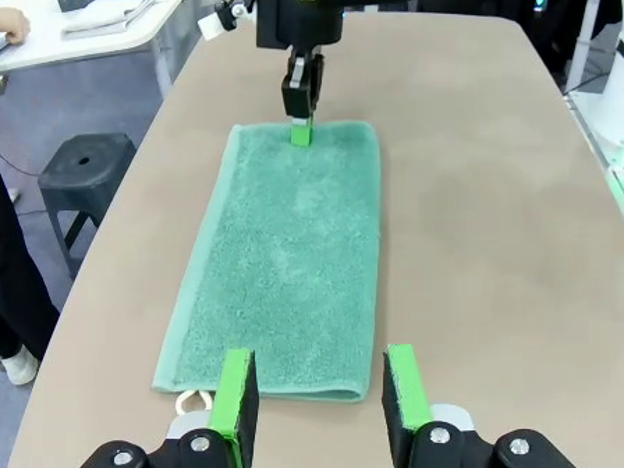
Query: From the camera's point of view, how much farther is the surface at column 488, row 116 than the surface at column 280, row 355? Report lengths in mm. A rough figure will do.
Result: 226 mm.
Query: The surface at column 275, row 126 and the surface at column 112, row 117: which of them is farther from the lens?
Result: The surface at column 112, row 117.
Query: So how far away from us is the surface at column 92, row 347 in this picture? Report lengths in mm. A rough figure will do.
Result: 432 mm.
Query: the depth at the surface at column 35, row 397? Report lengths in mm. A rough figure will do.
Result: 395 mm.
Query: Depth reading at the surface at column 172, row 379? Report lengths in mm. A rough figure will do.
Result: 406 mm.
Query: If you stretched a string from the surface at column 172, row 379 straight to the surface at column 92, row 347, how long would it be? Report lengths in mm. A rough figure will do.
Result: 91 mm.
